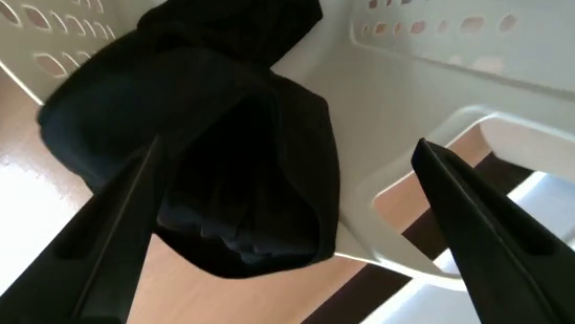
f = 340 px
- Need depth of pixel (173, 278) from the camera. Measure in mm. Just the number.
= 577
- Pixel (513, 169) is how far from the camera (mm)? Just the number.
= 585
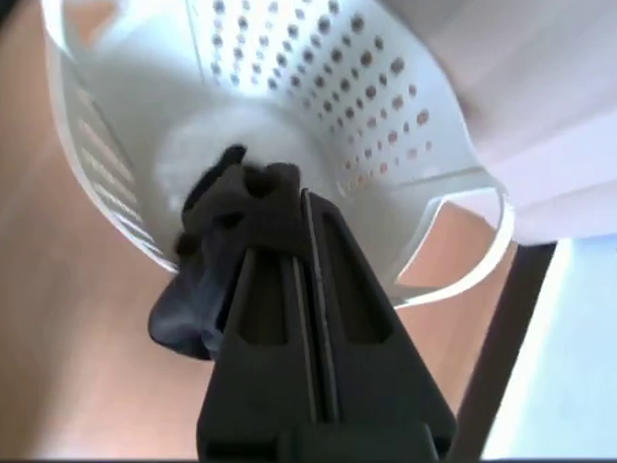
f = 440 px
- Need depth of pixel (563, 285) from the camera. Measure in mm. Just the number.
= 738
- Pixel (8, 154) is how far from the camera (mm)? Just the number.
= 670
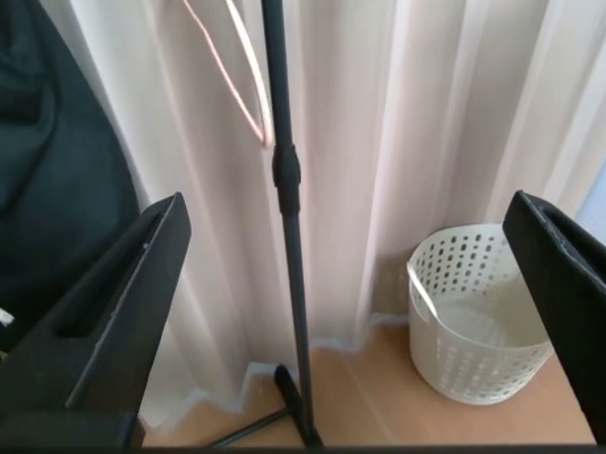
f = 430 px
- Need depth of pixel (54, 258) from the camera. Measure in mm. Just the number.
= 501
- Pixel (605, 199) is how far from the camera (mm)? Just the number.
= 1236
